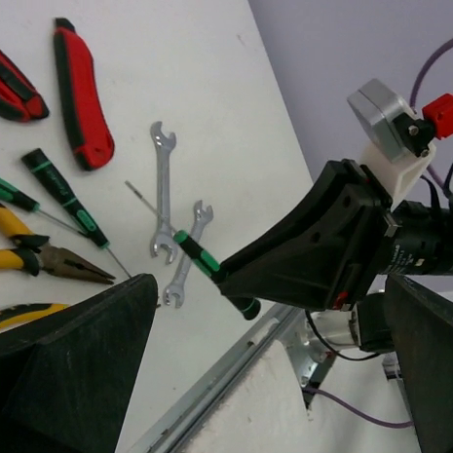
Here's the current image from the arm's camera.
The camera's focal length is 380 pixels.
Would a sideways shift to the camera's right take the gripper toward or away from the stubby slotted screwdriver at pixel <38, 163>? Away from.
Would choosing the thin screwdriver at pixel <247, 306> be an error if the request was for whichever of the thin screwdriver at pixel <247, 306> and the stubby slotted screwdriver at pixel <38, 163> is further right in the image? No.
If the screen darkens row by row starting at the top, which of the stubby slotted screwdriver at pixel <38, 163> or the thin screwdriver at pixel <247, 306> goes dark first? The stubby slotted screwdriver.
